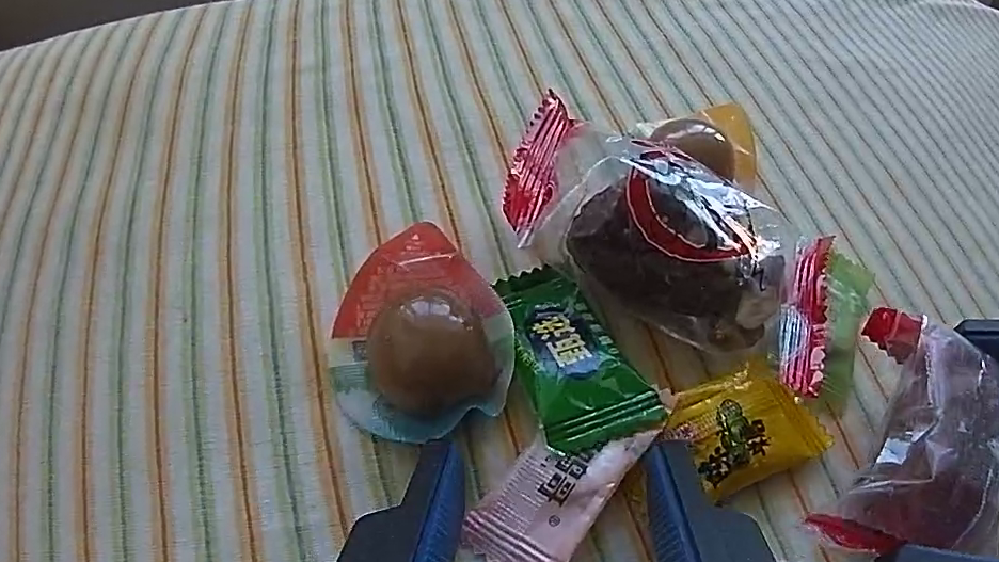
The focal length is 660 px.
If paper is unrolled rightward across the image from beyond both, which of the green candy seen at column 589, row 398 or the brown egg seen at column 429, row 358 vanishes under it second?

the green candy

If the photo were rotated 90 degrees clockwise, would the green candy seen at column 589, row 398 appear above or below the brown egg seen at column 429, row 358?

below

